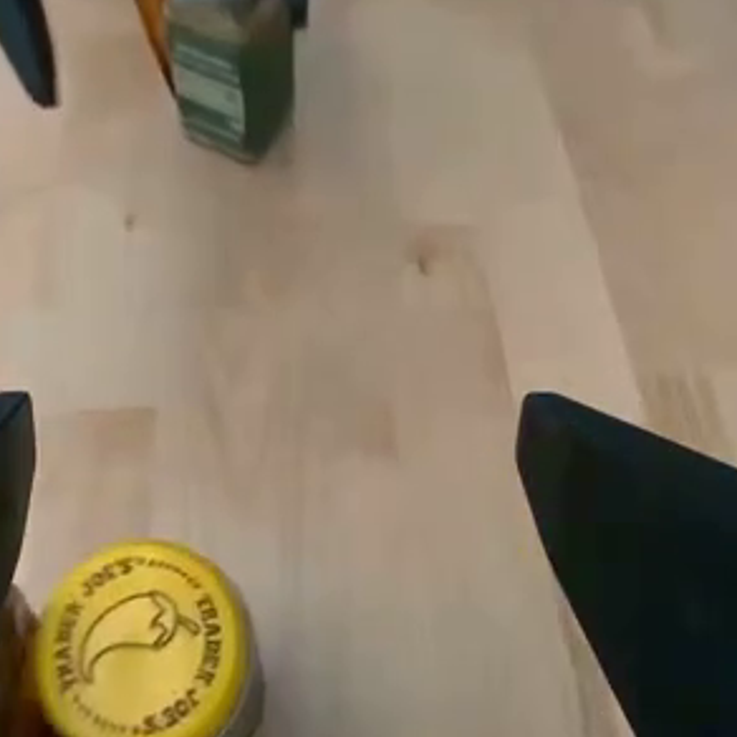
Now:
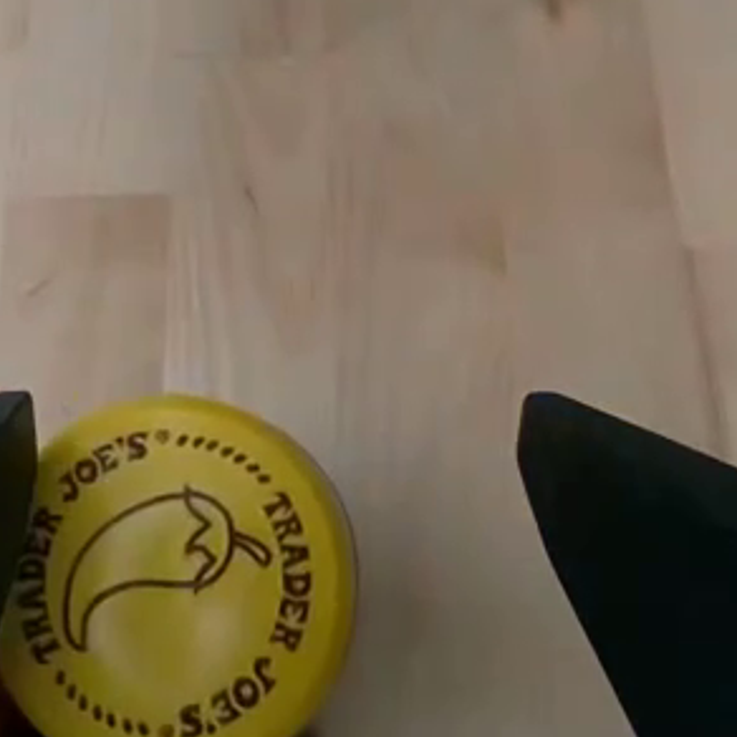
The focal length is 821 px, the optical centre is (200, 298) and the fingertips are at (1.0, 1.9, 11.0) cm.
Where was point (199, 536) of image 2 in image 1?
[159, 617]
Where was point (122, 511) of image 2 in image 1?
[116, 602]
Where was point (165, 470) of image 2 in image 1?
[141, 580]
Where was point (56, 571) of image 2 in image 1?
[78, 637]
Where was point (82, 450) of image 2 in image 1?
[95, 567]
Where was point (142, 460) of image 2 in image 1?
[129, 574]
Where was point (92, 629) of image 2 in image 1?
[95, 671]
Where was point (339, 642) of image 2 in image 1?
[237, 680]
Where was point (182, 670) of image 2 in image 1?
[146, 695]
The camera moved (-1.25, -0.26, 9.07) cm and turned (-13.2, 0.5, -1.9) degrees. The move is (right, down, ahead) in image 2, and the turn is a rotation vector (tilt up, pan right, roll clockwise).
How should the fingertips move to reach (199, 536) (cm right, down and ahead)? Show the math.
Same point in image 1: (159, 617)
Lens distortion: small
With the camera's turn undone = (159, 617) rotated by (13.2, -0.5, 1.9) degrees = (147, 412)
Shift in y = 412 - 536 = -124 px
Pixels from centre = 412 - 298 = 114 px
Depth = (focal length * move down - pixels from centre * move ahead) / shift = (821 * (-0.26) - 114 * 9.07) / (-124) = (-213.46 - 1033.98) / (-124) = -1247.44 / (-124) = 10.1 cm
Right of the camera = (x - centre x) * depth / focal length = (199 - 200) * 10.1 / 821 = 0.0 cm
Down from the camera = (y - centre y) * depth / focal length = (536 - 298) * 10.1 / 821 = 2.9 cm
Offset = (right, down, depth) - fingertips = (0.0, 2.9, 10.1) - (1.0, 1.9, 11.0) = (-1.0, 1.0, -0.9) cm
Would the fingertips close on that exact spot? yes
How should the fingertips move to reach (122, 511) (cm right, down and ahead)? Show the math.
Same point in image 1: (116, 602)
Lens distortion: small
With the camera's turn undone = (116, 602) rotated by (13.2, -0.5, 1.9) degrees = (107, 398)
Shift in y = 398 - 511 = -113 px
Pixels from centre = 398 - 298 = 100 px
Depth = (focal length * move down - pixels from centre * move ahead) / shift = (821 * (-0.26) - 100 * 9.07) / (-113) = (-213.46 - 907) / (-113) = -1120.46 / (-113) = 9.9 cm
Right of the camera = (x - centre x) * depth / focal length = (122 - 200) * 9.9 / 821 = -0.9 cm
Down from the camera = (y - centre y) * depth / focal length = (511 - 298) * 9.9 / 821 = 2.6 cm
Offset = (right, down, depth) - fingertips = (-0.9, 2.6, 9.9) - (1.0, 1.9, 11.0) = (-1.9, 0.7, -1.1) cm
Would the fingertips close on that exact spot? yes
